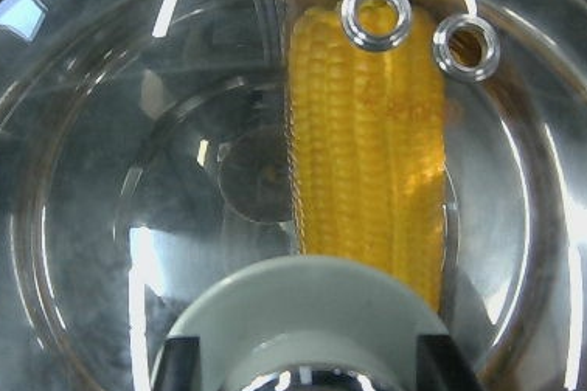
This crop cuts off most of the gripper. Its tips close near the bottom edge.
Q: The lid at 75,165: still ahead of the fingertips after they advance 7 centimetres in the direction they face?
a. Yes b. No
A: a
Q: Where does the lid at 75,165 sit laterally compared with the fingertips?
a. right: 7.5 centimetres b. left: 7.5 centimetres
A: b
